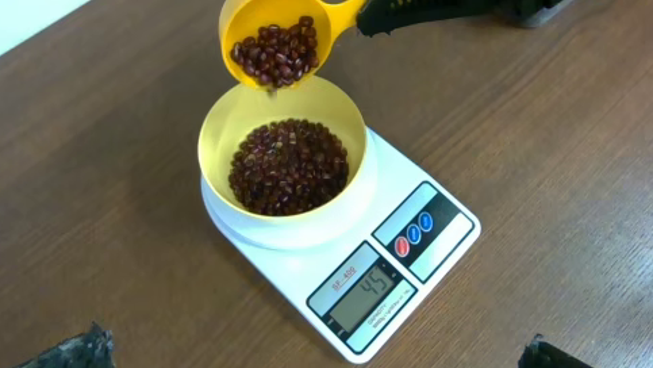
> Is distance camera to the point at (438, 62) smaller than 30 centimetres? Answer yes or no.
no
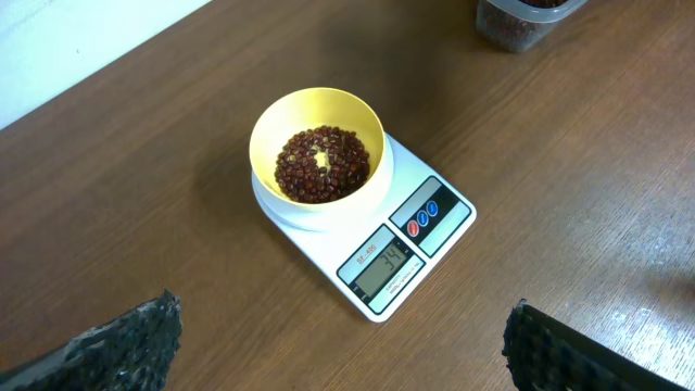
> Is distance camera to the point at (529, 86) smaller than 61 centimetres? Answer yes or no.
yes
